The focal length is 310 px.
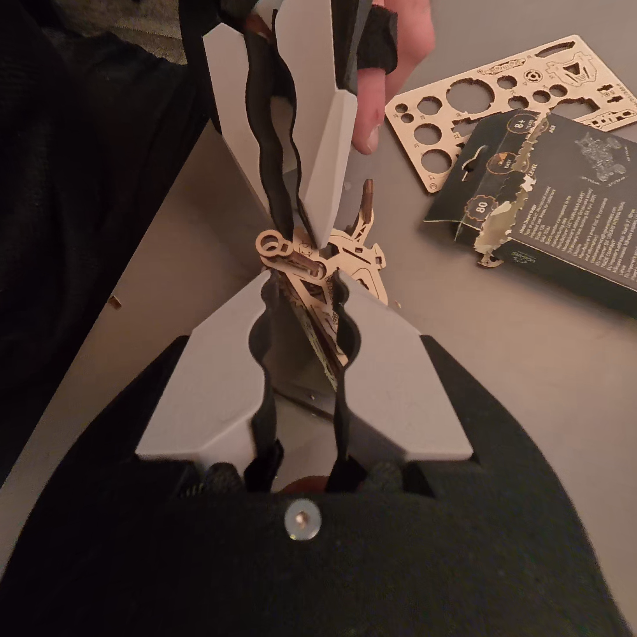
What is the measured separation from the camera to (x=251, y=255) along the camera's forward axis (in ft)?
0.704

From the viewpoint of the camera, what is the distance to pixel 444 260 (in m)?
0.208

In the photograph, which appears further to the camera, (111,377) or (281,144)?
(111,377)

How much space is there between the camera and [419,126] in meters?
0.231

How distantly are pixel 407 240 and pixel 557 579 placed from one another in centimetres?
18.9

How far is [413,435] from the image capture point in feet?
0.226

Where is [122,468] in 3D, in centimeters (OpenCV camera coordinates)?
(-3.8, 2.8, 6.0)

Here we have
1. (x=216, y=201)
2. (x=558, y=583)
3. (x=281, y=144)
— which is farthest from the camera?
(x=216, y=201)

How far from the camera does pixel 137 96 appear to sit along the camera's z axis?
245 mm

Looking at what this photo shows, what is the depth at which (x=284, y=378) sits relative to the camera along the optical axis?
0.195 metres

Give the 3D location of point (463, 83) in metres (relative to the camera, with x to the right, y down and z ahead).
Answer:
(0.113, -0.186, 0.241)

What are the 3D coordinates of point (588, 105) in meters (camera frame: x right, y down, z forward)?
(0.198, -0.158, 0.231)

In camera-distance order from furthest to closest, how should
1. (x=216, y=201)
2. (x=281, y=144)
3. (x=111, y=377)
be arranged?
(x=216, y=201)
(x=111, y=377)
(x=281, y=144)

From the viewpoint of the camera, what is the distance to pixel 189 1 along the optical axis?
129 millimetres

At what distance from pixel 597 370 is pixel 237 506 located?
219 mm

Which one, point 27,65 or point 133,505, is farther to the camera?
point 27,65

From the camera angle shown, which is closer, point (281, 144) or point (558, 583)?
point (558, 583)

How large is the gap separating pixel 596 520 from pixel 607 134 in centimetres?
21.8

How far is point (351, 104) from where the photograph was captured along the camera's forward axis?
0.396 ft

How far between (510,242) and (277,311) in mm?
145

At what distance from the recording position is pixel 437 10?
261mm

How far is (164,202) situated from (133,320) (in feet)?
0.304

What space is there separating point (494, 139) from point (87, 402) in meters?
0.309
